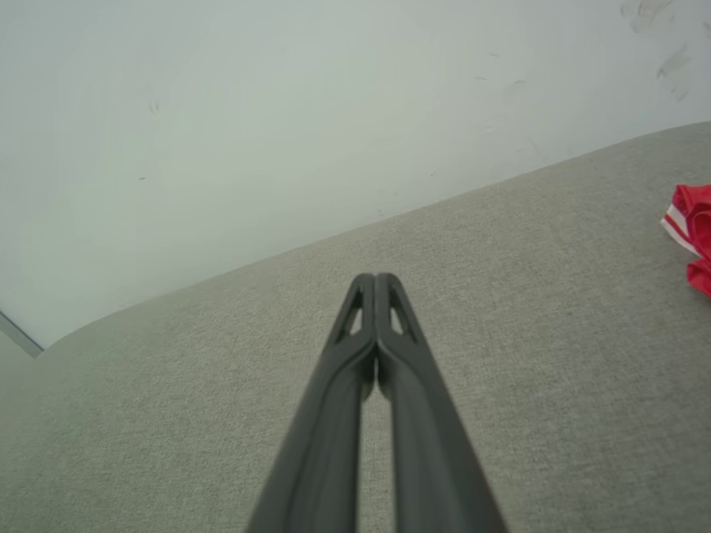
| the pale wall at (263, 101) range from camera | 61.9 cm |
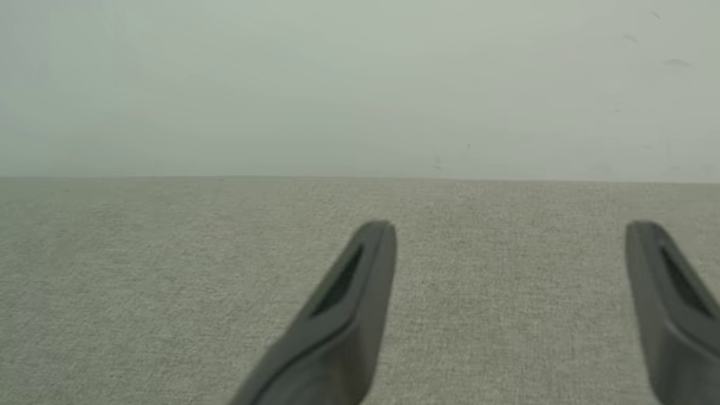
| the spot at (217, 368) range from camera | 34.7 cm |
